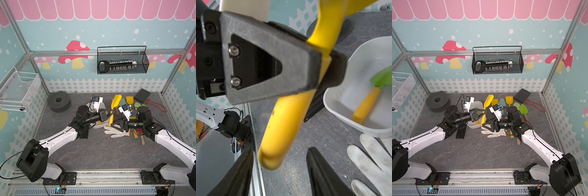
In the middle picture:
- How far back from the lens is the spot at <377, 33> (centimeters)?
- Around 43.4 cm.
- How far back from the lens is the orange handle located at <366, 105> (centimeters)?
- Around 29.7 cm.
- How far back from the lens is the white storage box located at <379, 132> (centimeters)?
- Around 22.7 cm.
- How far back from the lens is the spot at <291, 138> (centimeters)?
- Around 7.9 cm.
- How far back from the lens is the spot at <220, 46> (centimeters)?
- Around 8.6 cm.
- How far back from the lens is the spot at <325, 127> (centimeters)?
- Around 34.6 cm.
